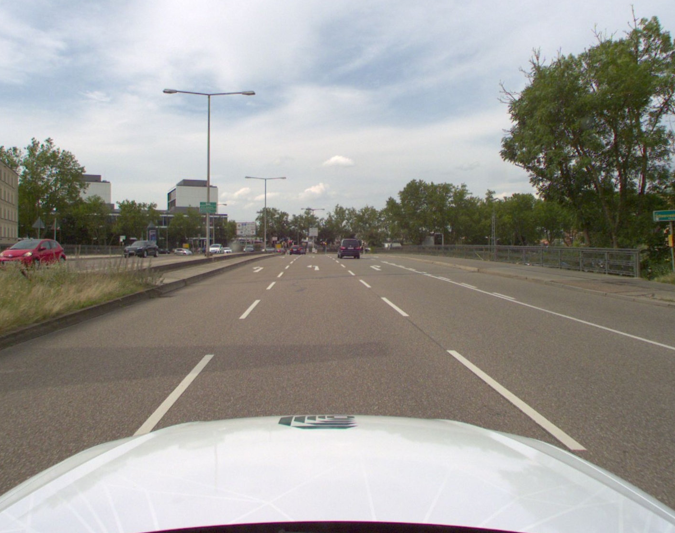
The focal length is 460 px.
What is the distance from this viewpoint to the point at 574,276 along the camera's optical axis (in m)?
18.5

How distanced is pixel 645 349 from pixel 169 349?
22.4 feet

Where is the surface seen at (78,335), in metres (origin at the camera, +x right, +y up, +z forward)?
(-4.51, -1.17, 7.86)

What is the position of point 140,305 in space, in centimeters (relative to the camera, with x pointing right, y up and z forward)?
(-506, -97, 1161)

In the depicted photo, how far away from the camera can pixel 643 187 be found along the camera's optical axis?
20.4 metres

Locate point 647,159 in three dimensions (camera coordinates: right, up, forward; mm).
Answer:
(12891, 4469, 20096)

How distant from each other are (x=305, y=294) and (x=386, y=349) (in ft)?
22.9

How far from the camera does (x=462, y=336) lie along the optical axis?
7.66m

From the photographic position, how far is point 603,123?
17.8 meters

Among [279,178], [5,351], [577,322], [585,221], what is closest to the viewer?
[5,351]

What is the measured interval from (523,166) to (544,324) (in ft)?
49.2

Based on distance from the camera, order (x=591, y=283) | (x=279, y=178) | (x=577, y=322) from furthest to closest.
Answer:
1. (x=279, y=178)
2. (x=591, y=283)
3. (x=577, y=322)

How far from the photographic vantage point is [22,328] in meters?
7.45

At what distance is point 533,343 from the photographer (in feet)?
23.8

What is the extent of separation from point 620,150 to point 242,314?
54.2 ft

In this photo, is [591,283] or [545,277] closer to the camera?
[591,283]

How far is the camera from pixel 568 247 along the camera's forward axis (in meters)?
22.3

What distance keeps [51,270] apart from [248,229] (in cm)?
3315

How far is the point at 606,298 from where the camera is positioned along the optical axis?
13.7 meters

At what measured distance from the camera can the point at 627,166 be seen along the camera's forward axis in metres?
19.0

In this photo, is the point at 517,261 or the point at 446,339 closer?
the point at 446,339

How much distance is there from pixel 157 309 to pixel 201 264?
14.0 metres

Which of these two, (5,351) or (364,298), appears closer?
(5,351)
